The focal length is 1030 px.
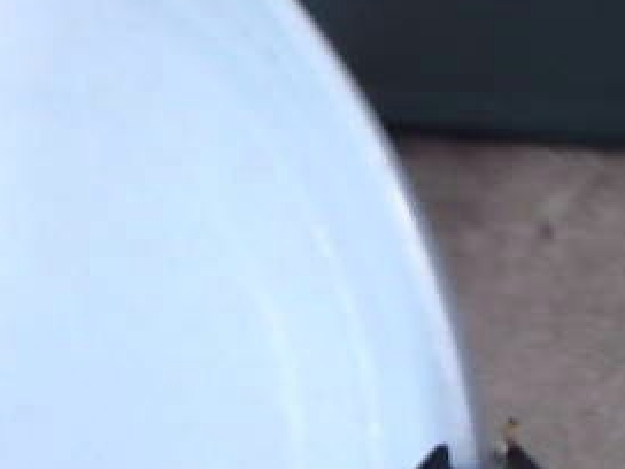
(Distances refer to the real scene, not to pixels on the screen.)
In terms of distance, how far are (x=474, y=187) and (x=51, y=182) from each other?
158mm

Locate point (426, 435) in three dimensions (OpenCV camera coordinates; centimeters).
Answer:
(1.6, 2.8, 14.3)

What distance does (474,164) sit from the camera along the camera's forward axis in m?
0.311

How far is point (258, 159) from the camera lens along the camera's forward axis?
0.154 meters

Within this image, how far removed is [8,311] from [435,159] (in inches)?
6.32

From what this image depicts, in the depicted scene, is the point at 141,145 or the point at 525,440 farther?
the point at 525,440

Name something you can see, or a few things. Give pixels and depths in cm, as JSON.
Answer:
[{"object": "blue plate", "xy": [44, 256], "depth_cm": 18.3}]

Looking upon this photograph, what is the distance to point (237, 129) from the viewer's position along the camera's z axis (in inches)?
6.09

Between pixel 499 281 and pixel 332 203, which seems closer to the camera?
pixel 332 203

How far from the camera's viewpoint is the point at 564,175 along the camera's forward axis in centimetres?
29.4

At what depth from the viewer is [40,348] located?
0.188 meters

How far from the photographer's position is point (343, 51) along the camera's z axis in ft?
1.124

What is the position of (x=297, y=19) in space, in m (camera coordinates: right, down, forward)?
(-0.002, -0.025, 0.126)

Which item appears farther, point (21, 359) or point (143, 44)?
point (21, 359)

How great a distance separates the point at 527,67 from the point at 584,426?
0.353ft

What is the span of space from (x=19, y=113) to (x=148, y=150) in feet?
0.085

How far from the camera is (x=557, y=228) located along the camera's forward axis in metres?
0.292

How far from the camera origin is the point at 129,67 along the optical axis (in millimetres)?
163
